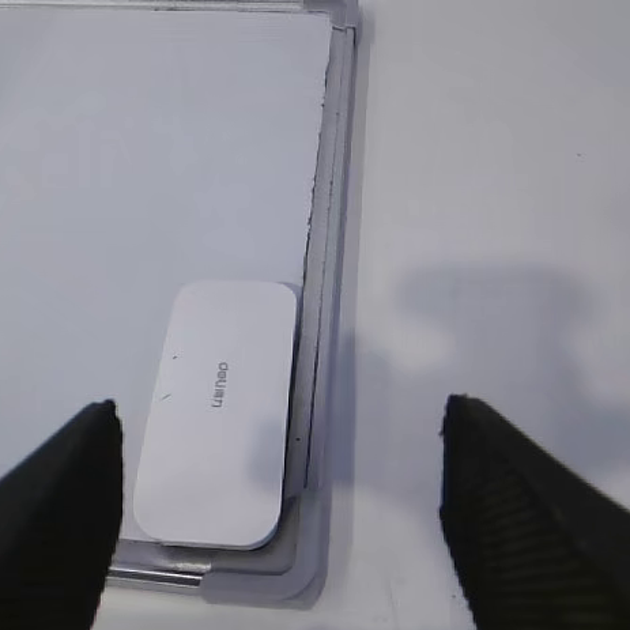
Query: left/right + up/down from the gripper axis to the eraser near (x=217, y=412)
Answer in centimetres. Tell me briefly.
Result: You'd move 2.4 centimetres left and 9.2 centimetres down.
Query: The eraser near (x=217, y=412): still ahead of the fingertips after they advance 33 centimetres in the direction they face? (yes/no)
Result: No
